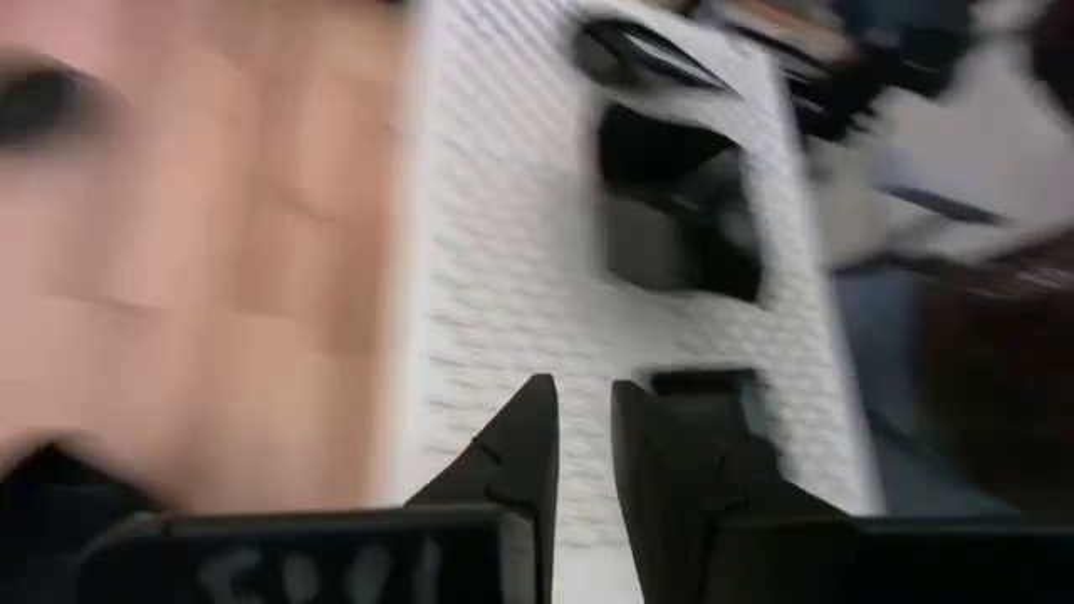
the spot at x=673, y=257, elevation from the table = 1.7 cm.
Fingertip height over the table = 9.6 cm.
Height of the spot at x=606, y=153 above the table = 2.1 cm.
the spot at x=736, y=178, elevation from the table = 3.4 cm.
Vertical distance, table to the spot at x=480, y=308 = 0.0 cm.
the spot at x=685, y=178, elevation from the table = 1.8 cm.
